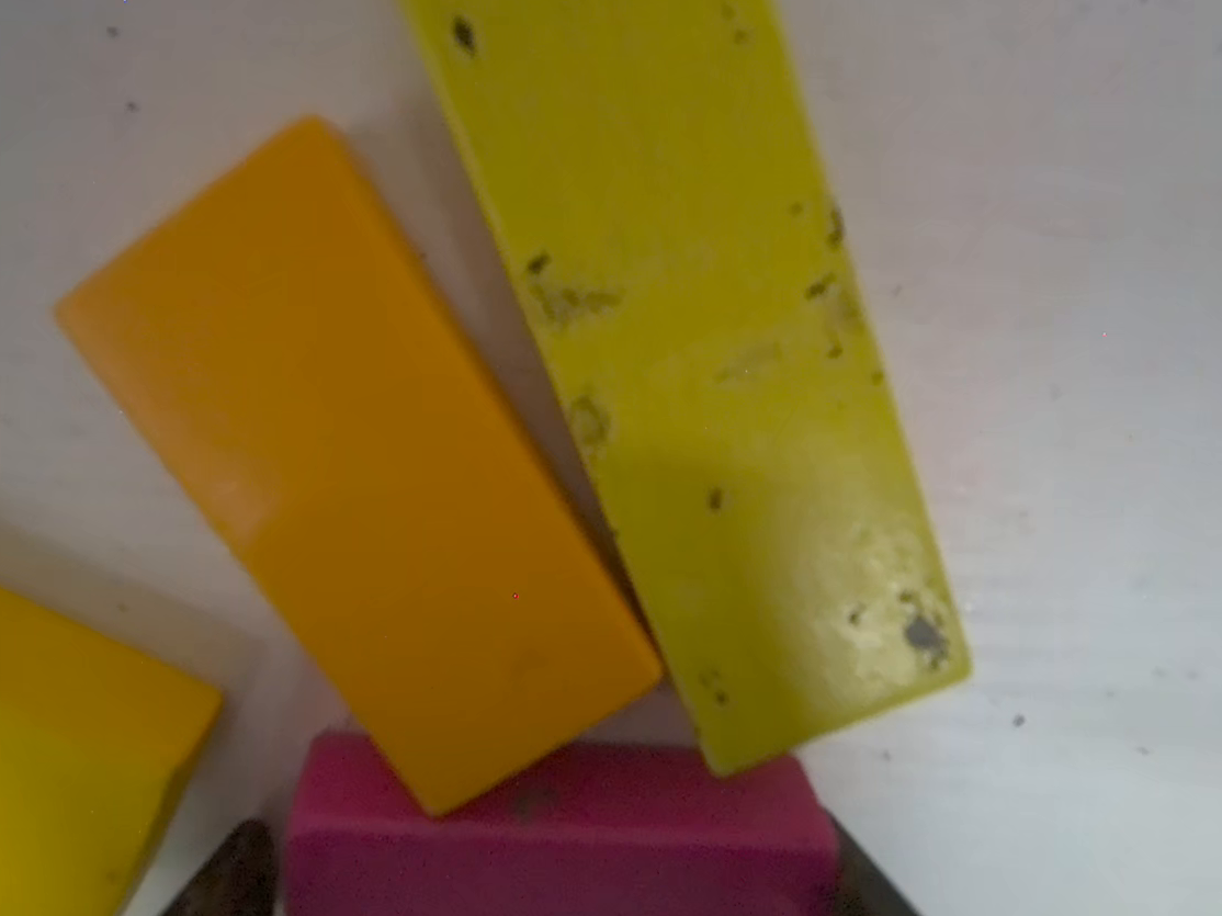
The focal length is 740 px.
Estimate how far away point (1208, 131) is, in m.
0.074
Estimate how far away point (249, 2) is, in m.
0.072
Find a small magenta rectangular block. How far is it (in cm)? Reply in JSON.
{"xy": [611, 906], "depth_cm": 7.9}
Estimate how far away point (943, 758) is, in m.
0.093
